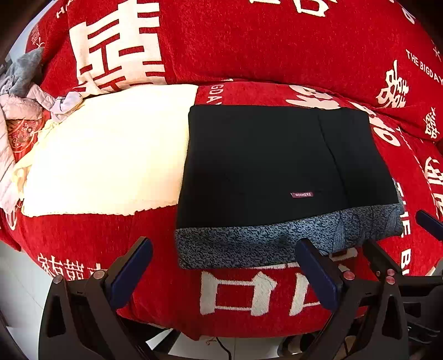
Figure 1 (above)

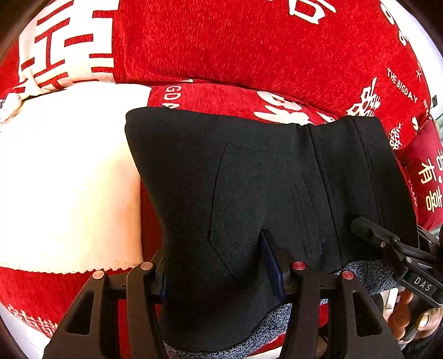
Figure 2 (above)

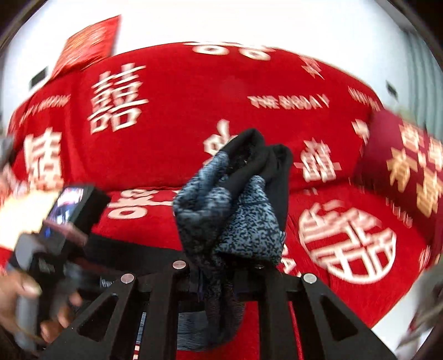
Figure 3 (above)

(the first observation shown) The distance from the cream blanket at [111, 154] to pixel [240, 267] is 0.28 meters.
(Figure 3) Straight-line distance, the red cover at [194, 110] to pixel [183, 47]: 0.26 meters.
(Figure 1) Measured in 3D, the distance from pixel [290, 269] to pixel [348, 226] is 0.08 meters.
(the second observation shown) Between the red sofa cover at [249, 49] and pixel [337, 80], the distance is 0.24 meters.
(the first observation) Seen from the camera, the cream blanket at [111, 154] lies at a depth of 0.26 meters.
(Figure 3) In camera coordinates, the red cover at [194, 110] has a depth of 0.48 meters.
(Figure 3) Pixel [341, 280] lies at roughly 0.23 meters from the camera.
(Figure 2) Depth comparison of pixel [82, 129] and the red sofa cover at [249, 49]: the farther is the red sofa cover at [249, 49].
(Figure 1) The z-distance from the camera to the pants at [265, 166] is 0.16 meters.
